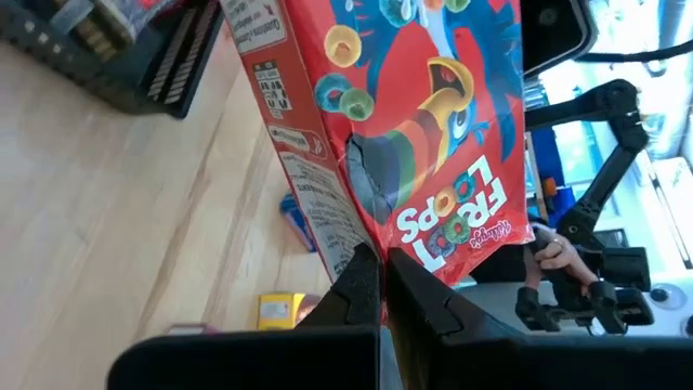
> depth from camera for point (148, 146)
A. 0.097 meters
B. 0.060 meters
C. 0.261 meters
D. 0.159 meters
C
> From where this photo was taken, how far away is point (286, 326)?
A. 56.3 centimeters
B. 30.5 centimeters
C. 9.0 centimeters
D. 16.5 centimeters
B
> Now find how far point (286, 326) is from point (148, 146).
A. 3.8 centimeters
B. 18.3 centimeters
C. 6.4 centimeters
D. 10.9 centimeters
B
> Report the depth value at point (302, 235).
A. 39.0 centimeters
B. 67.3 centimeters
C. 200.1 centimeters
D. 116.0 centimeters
A
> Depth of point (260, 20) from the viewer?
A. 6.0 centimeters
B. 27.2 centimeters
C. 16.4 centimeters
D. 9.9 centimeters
D
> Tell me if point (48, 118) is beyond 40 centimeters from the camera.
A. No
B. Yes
A
